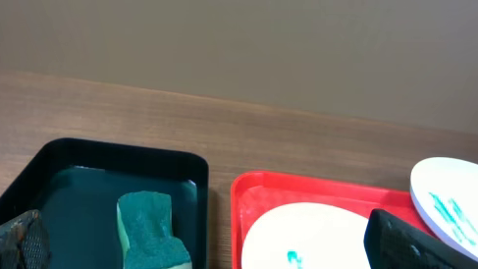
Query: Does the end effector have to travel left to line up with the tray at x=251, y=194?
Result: no
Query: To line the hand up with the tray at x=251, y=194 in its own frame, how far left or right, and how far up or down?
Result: right 5.2 centimetres, down 18.2 centimetres
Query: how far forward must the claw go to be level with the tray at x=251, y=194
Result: around 23.0 centimetres
